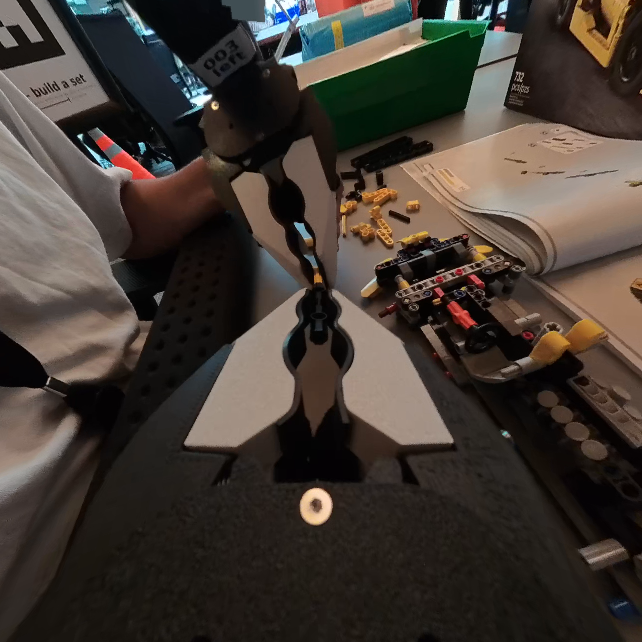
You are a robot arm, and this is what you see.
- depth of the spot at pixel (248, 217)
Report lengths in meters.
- 0.186 m.
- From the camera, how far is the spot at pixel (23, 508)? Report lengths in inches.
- 5.8 in.
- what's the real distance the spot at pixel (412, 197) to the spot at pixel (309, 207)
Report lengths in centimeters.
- 21.5 cm.
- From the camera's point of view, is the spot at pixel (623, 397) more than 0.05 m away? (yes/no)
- Yes.
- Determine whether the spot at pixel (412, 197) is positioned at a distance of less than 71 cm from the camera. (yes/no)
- Yes.
